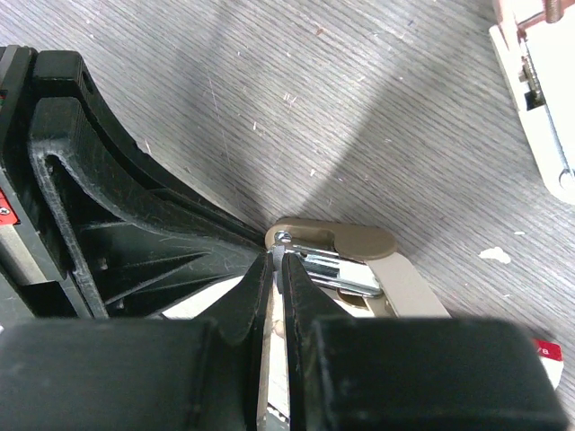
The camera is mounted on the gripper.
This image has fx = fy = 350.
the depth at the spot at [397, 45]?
~12.5 cm
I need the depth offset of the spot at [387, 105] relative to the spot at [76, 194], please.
~3.0 cm
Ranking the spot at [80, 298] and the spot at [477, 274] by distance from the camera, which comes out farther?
The spot at [477, 274]
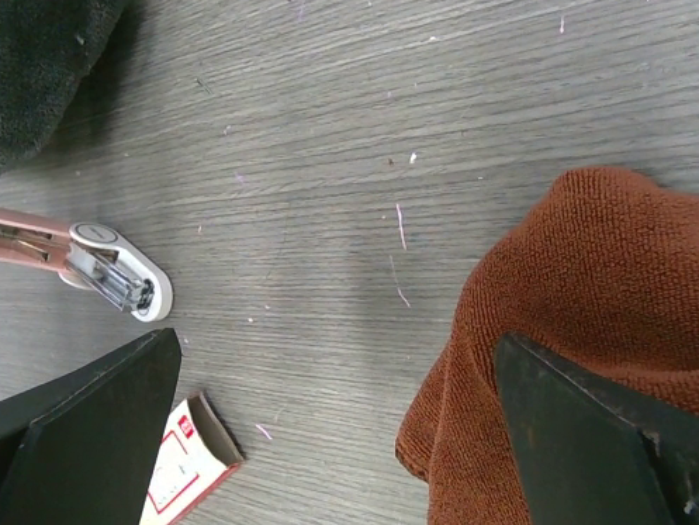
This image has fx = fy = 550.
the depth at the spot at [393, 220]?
~20.6 cm
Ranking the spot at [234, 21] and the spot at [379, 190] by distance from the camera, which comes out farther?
The spot at [234, 21]
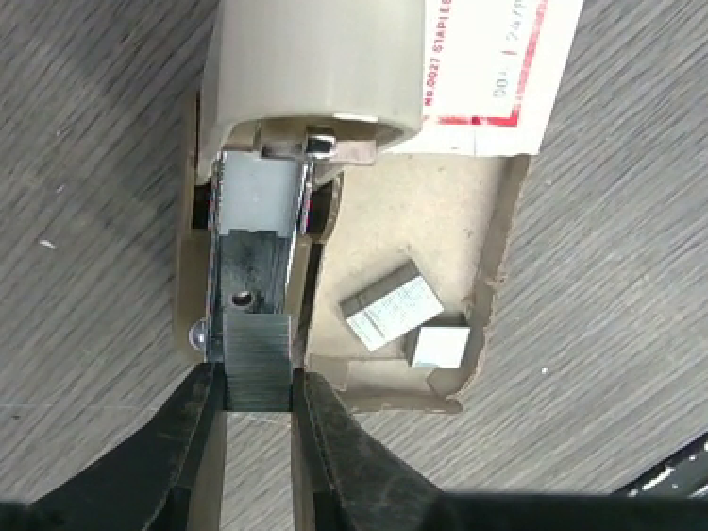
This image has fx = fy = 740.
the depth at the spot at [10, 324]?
~15.6 cm
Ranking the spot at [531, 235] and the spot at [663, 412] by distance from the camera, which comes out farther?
The spot at [663, 412]
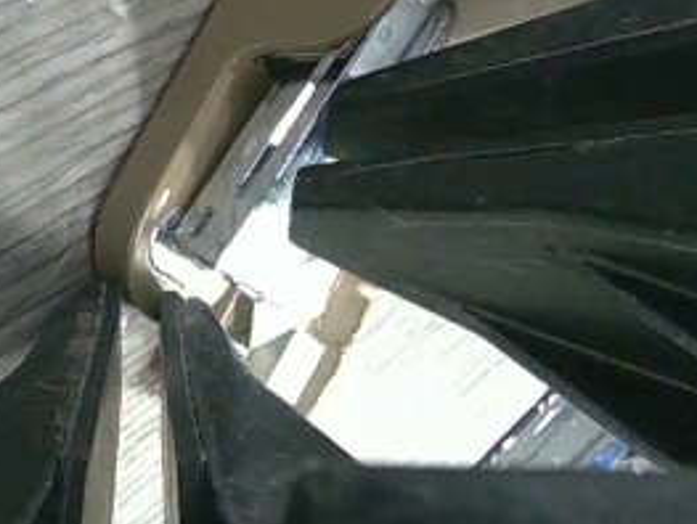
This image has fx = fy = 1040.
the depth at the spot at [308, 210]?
~12.9 cm
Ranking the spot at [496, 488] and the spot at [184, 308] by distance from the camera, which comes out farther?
The spot at [184, 308]
